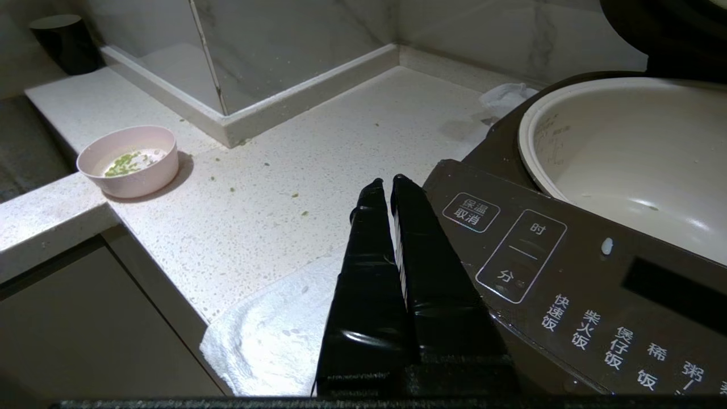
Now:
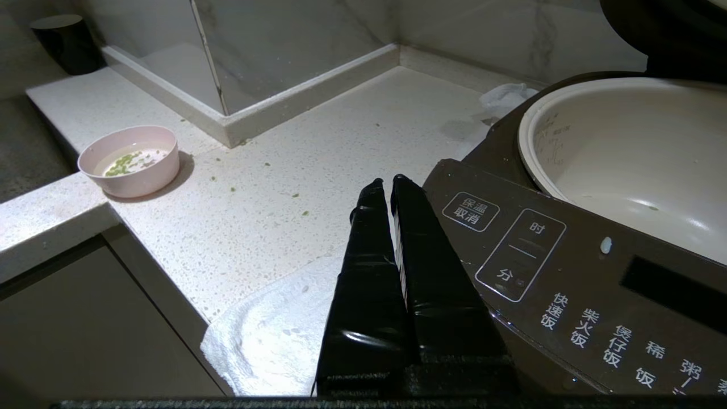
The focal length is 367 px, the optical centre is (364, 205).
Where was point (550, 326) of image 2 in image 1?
[551, 328]
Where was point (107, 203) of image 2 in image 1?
[106, 203]
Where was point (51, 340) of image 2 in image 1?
[50, 341]
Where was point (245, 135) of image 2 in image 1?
[245, 135]
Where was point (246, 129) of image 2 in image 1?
[246, 129]
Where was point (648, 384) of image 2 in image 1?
[650, 386]
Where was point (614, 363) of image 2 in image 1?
[616, 365]
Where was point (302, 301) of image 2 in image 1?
[302, 302]
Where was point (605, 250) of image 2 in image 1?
[606, 251]
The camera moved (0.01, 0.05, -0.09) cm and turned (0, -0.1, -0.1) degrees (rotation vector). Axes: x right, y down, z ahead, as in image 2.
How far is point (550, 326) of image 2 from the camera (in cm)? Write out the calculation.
Same point in image 1: (551, 328)
Lens distortion: small
Corrected for the turn = (551, 328) rotated by (0, 0.1, 0.1) degrees = (552, 328)
Parallax in x = 552 - 550 = 2 px, too small to triangulate
Estimated depth ~ 13.3 cm
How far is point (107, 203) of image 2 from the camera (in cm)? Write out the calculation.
Same point in image 1: (106, 203)
Lens distortion: small
Corrected for the turn = (106, 203) rotated by (0, 0.1, 0.1) degrees = (107, 203)
Parallax in x = 107 - 107 = 0 px, too small to triangulate
Estimated depth ~ 49.1 cm
